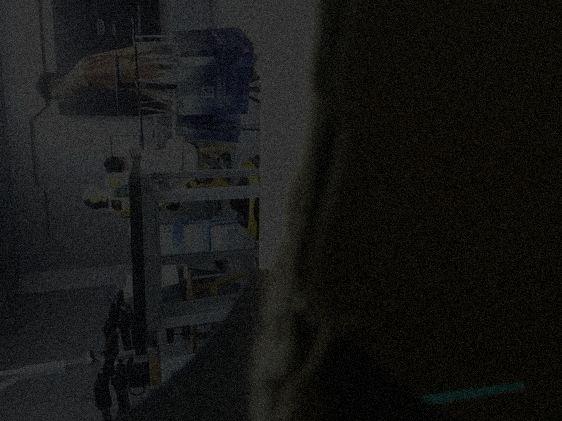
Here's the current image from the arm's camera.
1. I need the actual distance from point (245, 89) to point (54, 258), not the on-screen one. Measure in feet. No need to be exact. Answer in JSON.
{"answer_ft": 11}
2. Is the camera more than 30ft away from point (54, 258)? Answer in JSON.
{"answer": false}
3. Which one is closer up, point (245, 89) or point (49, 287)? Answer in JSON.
{"answer": "point (245, 89)"}
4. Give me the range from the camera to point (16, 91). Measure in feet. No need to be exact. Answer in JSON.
{"answer_ft": 14}
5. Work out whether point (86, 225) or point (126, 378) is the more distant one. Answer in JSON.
{"answer": "point (86, 225)"}
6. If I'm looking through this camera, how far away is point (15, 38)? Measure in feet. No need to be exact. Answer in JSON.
{"answer_ft": 14}
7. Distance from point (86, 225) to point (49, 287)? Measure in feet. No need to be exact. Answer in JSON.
{"answer_ft": 2}
